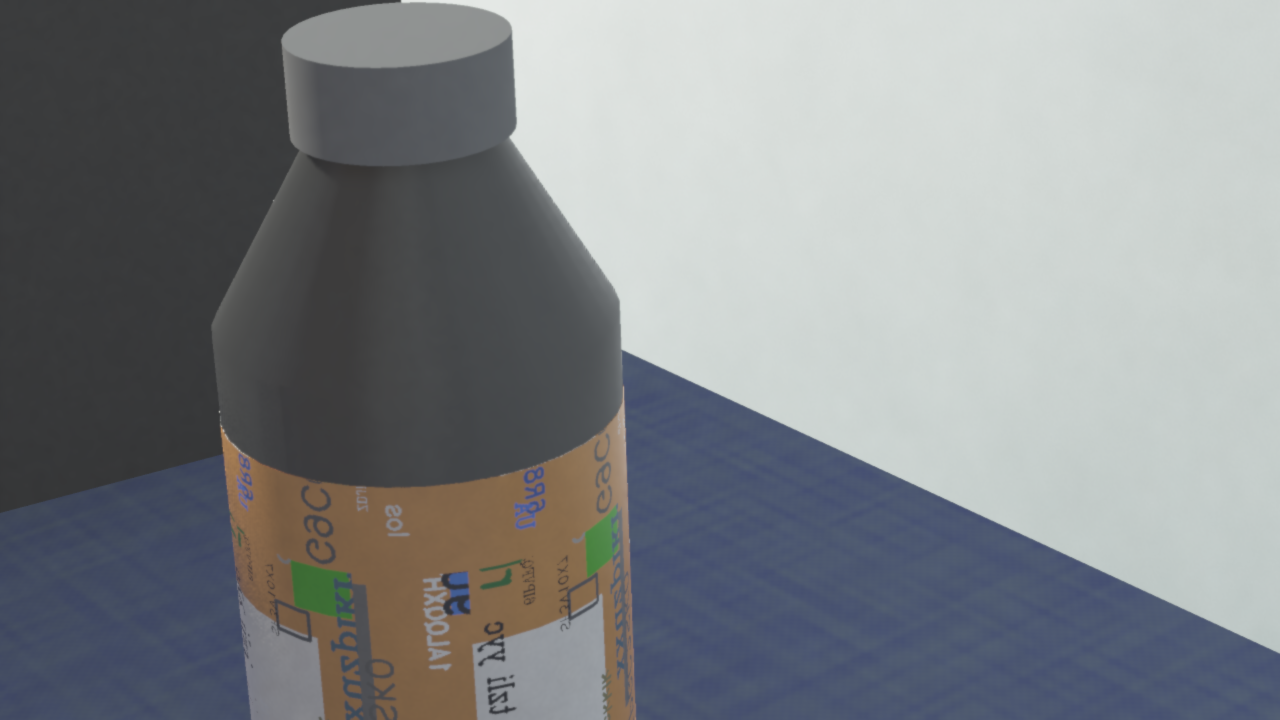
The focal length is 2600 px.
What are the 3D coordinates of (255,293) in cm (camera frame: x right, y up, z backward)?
(-5.0, 0.9, -34.0)

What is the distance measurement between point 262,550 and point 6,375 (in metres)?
0.16

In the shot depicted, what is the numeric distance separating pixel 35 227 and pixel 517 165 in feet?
0.57

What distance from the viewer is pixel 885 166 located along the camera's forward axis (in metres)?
0.79

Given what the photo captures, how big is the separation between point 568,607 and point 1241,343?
1.272 feet

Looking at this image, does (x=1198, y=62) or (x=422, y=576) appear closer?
(x=422, y=576)

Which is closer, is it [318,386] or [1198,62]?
[318,386]

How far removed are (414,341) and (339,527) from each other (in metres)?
0.03

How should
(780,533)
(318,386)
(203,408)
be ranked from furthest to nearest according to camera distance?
(203,408) > (780,533) > (318,386)

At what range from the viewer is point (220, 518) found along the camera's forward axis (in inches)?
19.62

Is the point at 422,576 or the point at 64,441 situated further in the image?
the point at 64,441

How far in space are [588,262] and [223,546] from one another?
162 millimetres

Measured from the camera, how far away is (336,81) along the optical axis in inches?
12.88

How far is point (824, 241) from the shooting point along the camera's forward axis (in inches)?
32.31

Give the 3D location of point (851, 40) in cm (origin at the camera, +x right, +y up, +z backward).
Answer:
(6.4, 9.6, -78.5)

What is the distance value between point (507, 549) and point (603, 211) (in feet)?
1.89

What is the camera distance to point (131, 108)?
0.49 meters

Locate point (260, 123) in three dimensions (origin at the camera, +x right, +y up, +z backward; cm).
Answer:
(-7.4, 4.6, -50.5)

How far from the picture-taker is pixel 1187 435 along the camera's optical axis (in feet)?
2.37

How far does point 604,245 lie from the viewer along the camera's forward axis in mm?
916

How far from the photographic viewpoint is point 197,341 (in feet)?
1.68

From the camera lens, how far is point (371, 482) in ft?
1.10

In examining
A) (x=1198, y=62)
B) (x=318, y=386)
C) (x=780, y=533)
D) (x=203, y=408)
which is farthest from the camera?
(x=1198, y=62)
